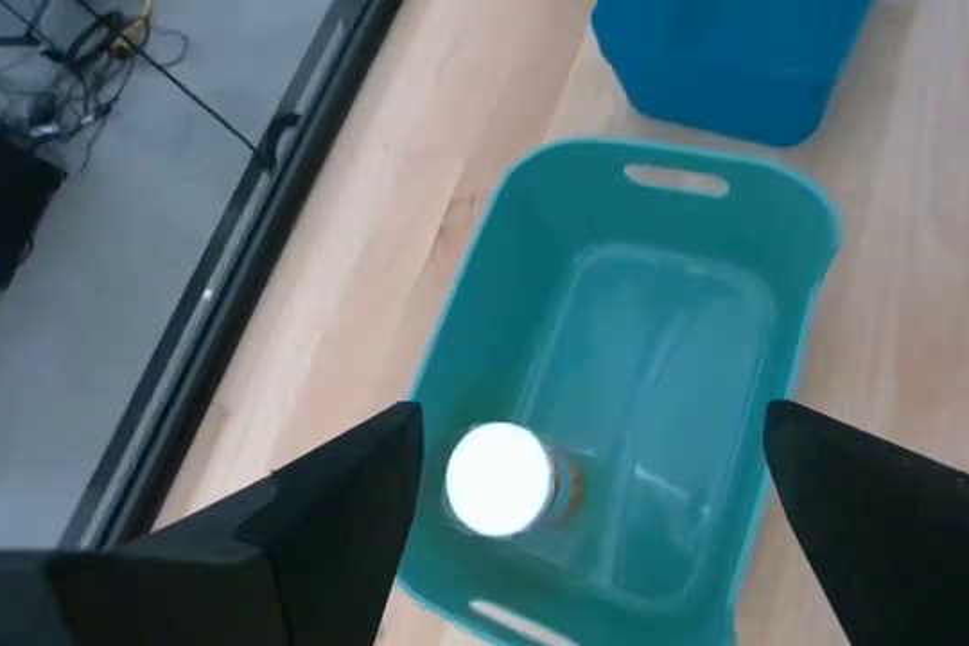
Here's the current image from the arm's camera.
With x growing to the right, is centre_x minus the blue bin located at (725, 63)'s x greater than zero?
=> no
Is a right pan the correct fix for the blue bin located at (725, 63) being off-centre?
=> yes
